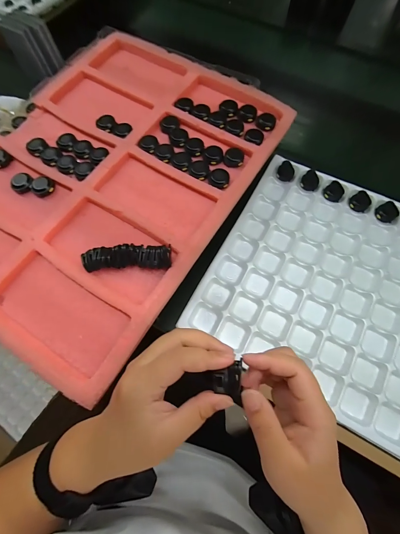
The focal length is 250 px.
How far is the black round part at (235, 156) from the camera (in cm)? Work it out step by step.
Edge pixels: (223, 157), (244, 157)
True size ≈ 3.1 cm
Size in pixels = 244 − 223 = 21 px
Distance from the camera = focal length × true size / size in pixels = 250 × 3.1 / 21 = 36.9 cm
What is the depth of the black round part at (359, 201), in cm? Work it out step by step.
Edge pixels: (351, 209), (368, 194)
True size ≈ 3.7 cm
Size in pixels = √((368 − 351)² + (209 − 194)²) = 23 px
Distance from the camera = focal length × true size / size in pixels = 250 × 3.7 / 23 = 40.2 cm
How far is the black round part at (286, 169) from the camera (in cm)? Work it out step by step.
Edge pixels: (285, 160), (285, 182)
True size ≈ 3.9 cm
Size in pixels = 182 − 160 = 22 px
Distance from the camera = focal length × true size / size in pixels = 250 × 3.9 / 22 = 44.3 cm
